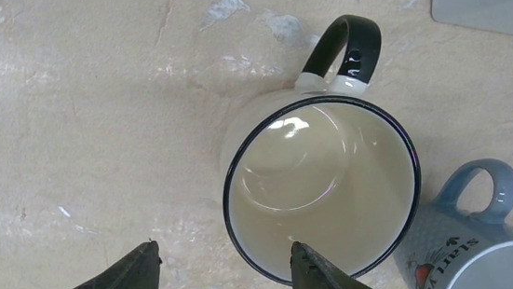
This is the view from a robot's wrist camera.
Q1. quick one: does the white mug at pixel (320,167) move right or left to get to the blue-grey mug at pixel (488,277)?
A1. Right.

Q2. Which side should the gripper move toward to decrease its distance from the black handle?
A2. Right.

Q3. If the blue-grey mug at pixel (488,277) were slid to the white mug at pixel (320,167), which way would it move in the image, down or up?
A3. Up.

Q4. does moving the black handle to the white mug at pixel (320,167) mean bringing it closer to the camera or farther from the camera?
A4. Farther.

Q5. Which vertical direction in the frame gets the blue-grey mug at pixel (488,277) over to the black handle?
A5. Up.

